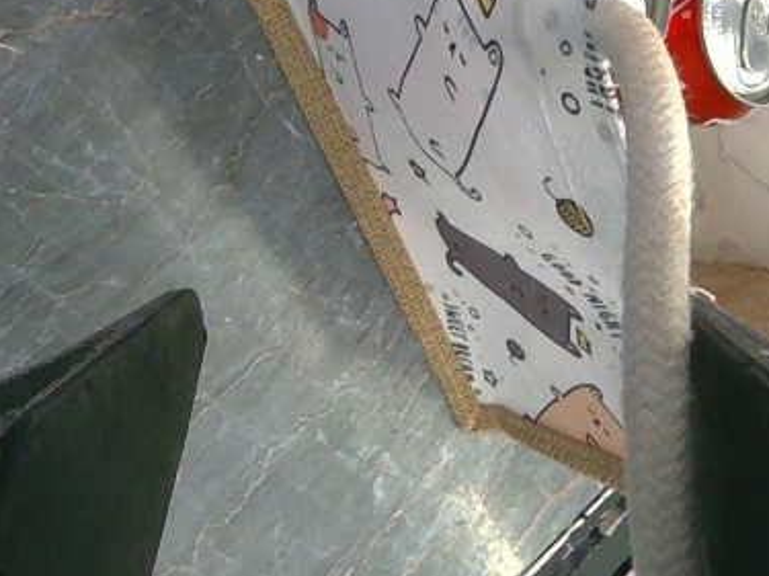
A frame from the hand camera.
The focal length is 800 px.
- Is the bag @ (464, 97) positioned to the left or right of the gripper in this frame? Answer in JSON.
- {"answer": "right"}
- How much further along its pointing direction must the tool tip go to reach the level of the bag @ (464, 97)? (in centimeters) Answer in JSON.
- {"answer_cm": 7.0}
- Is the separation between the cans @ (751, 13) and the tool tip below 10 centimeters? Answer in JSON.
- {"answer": false}
